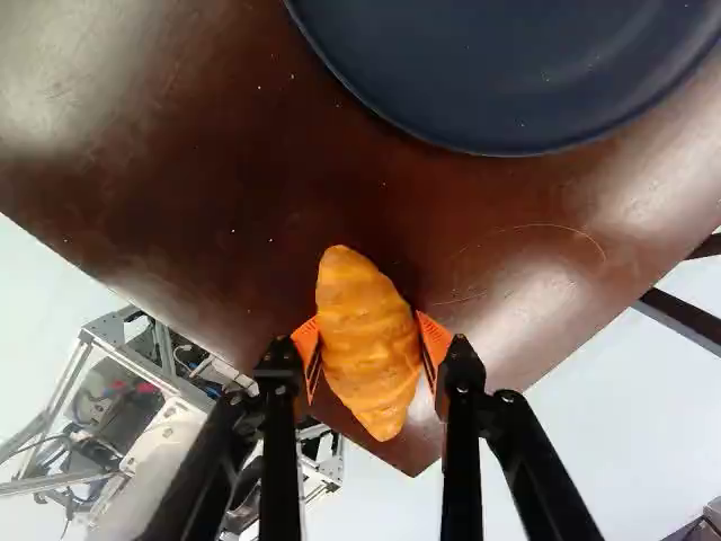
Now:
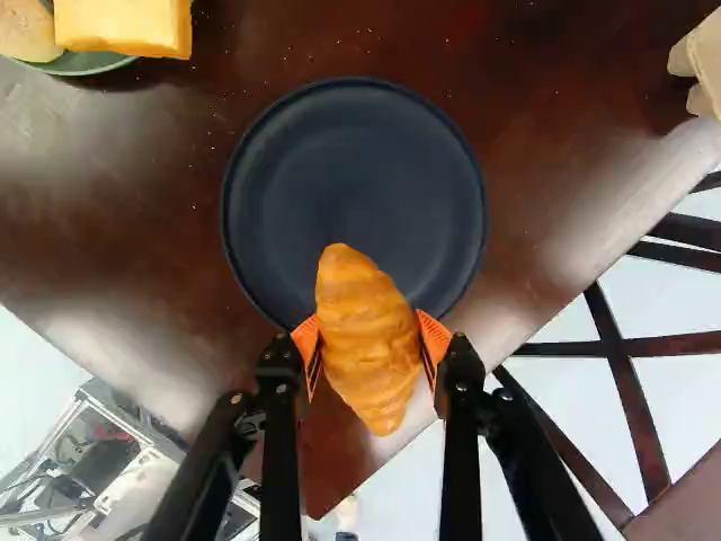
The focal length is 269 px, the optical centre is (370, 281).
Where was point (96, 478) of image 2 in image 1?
[124, 439]
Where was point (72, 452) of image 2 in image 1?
[92, 411]
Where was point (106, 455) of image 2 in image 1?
[130, 412]
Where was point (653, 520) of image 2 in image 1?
out of view
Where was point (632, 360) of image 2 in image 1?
out of view
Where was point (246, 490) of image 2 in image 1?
hidden
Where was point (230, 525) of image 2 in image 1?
hidden
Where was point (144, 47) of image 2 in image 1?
out of view
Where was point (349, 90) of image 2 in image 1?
out of view
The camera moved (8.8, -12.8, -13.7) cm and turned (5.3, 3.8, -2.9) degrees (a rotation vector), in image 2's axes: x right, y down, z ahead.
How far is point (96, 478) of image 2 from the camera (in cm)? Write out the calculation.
Match in image 1: (124, 439)
Lens distortion: too large to triangulate
Estimated depth ≈ 68.2 cm
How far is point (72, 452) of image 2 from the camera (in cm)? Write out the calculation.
Match in image 1: (92, 411)
Lens distortion: too large to triangulate
Estimated depth ≈ 63.3 cm
